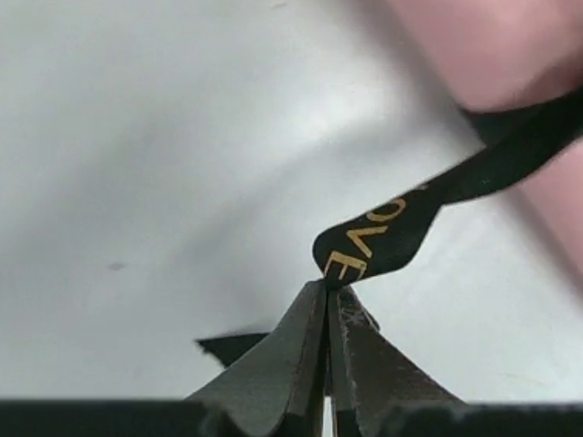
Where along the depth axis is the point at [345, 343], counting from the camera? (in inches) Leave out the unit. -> 3.9
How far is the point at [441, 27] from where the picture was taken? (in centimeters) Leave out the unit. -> 22.1
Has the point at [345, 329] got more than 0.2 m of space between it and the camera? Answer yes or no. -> no
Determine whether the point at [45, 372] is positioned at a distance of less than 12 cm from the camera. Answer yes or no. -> no
